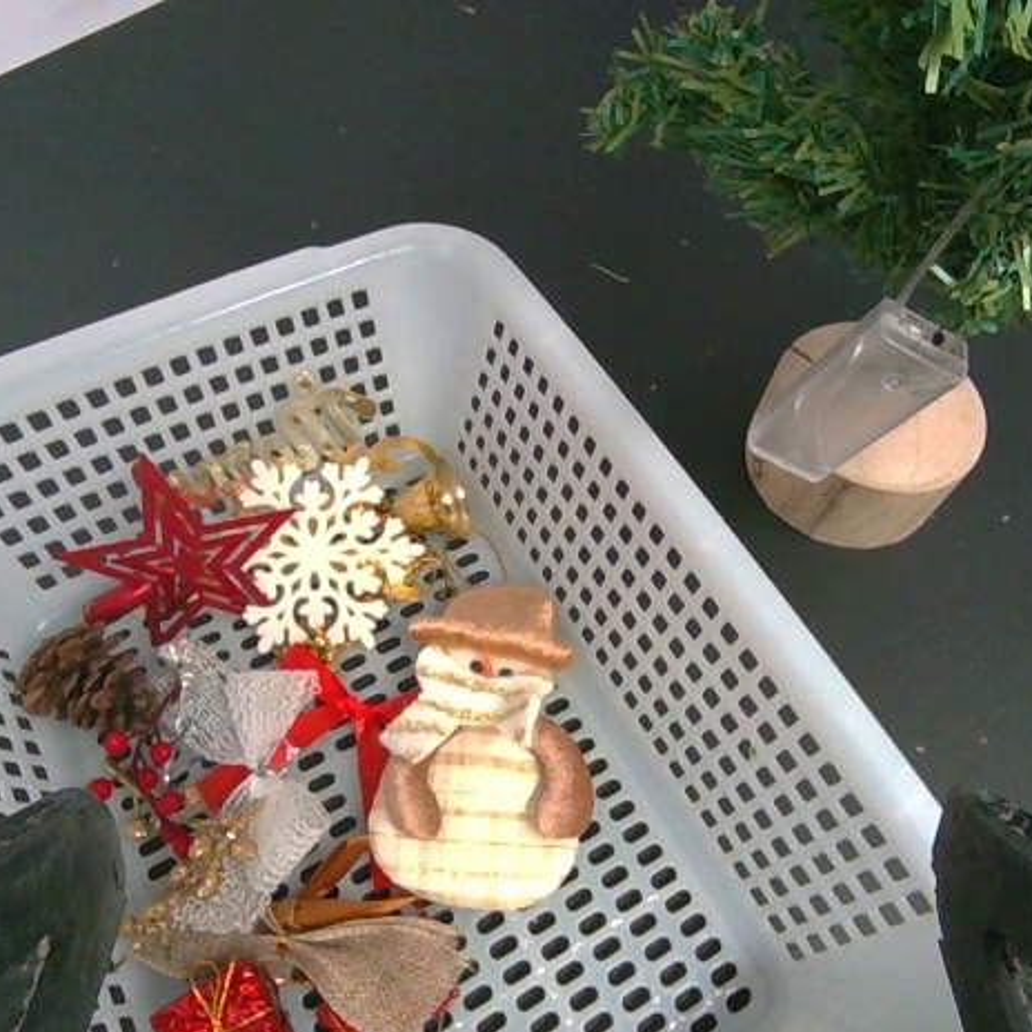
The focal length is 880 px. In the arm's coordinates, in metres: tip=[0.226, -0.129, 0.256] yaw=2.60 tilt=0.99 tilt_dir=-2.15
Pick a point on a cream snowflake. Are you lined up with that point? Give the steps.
Cream snowflake: pixel (330, 561)
Where the gripper would land if it went straight down: (494, 993)
Offset right in the image ≈ -0.073 m
Offset up in the image ≈ 0.156 m
Image right, in the arm's axes = (cos(yaw), sin(yaw)) = (cos(2.60), sin(2.60)) = (-0.857, 0.516)
Image up, in the arm's axes = (-sin(yaw), cos(yaw)) = (-0.516, -0.857)
Move = offset right * image right + offset up * image up = -0.073 * (-0.857, 0.516) + 0.156 * (-0.516, -0.857) = (-0.018, -0.171) m
Goal = tip + move = (0.226, -0.129) + (-0.018, -0.171) = (0.208, -0.300) m
Distance to move = sqrt((-0.018)^2 + (-0.171)^2) = 0.172 m
Lined up (within 0.02 m)? 0.172 >= 0.02, so no
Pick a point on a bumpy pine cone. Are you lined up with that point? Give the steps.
Bumpy pine cone: pixel (87, 683)
Where the gripper would land if it went straight down: (494, 993)
Offset right in the image ≈ -0.150 m
Offset up in the image ≈ 0.094 m
Image right, in the arm's axes = (cos(yaw), sin(yaw)) = (cos(2.60), sin(2.60)) = (-0.857, 0.516)
Image up, in the arm's axes = (-sin(yaw), cos(yaw)) = (-0.516, -0.857)
Move = offset right * image right + offset up * image up = -0.150 * (-0.857, 0.516) + 0.094 * (-0.516, -0.857) = (0.080, -0.158) m
Goal = tip + move = (0.226, -0.129) + (0.080, -0.158) = (0.306, -0.287) m
Distance to move = sqrt(0.080^2 + (-0.158)^2) = 0.177 m
Lined up (within 0.02 m)? 0.177 >= 0.02, so no
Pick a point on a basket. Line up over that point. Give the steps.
Basket: pixel (743, 913)
Where the gripper would land if it went straight down: (494, 993)
Offset right in the image ≈ 0.090 m
Offset up in the image ≈ 0.027 m
Image right, in the arm's axes = (cos(yaw), sin(yaw)) = (cos(2.60), sin(2.60)) = (-0.857, 0.516)
Image up, in the arm's axes = (-sin(yaw), cos(yaw)) = (-0.516, -0.857)
Move = offset right * image right + offset up * image up = 0.090 * (-0.857, 0.516) + 0.027 * (-0.516, -0.857) = (-0.091, 0.023) m
Goal = tip + move = (0.226, -0.129) + (-0.091, 0.023) = (0.135, -0.106) m
Distance to move = sqrt((-0.091)^2 + 0.023^2) = 0.094 m
Lined up before moving (within 0.02 m)? 0.094 >= 0.02, so no
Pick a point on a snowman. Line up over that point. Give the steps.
Snowman: pixel (483, 810)
Where the gripper would land if it went straight down: (494, 993)
Offset right in the image ≈ -0.006 m
Offset up in the image ≈ 0.058 m
Image right, in the arm's axes = (cos(yaw), sin(yaw)) = (cos(2.60), sin(2.60)) = (-0.857, 0.516)
Image up, in the arm's axes = (-sin(yaw), cos(yaw)) = (-0.516, -0.857)
Move = offset right * image right + offset up * image up = -0.006 * (-0.857, 0.516) + 0.058 * (-0.516, -0.857) = (-0.025, -0.053) m
Goal = tip + move = (0.226, -0.129) + (-0.025, -0.053) = (0.201, -0.182) m
Distance to move = sqrt((-0.025)^2 + (-0.053)^2) = 0.059 m
Lined up before moving (within 0.02 m)? 0.059 >= 0.02, so no
